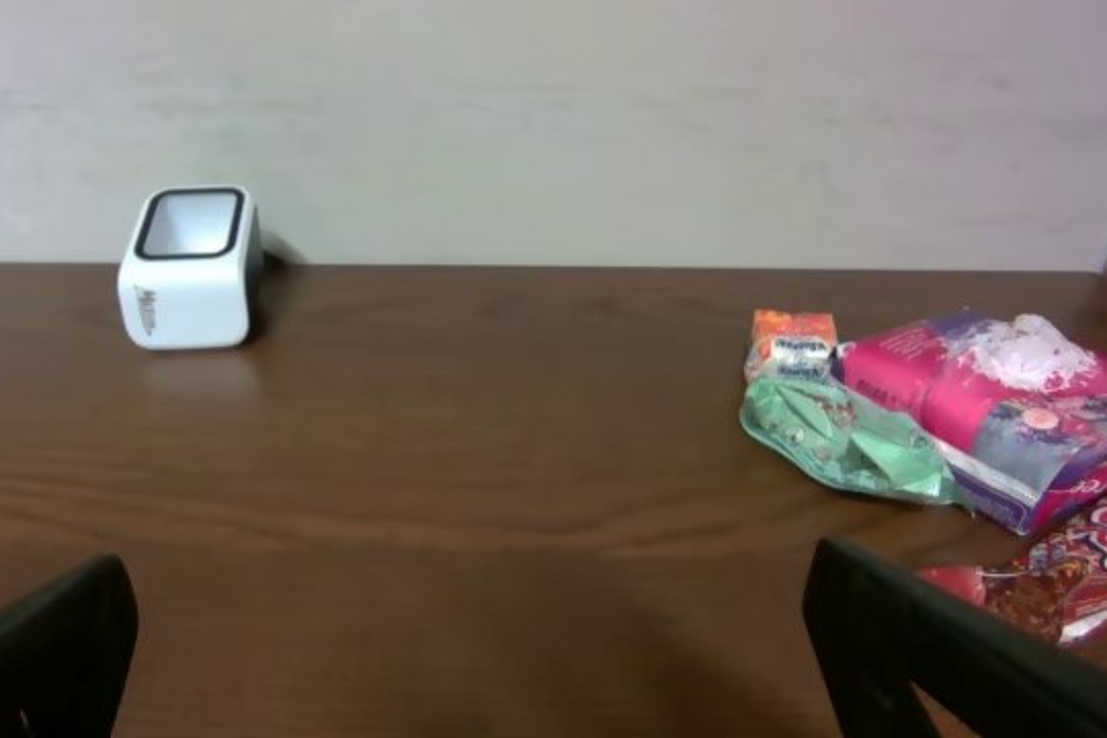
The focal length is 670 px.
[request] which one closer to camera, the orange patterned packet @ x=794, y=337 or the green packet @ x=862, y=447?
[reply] green packet
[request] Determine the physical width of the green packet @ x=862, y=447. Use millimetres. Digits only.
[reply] 47
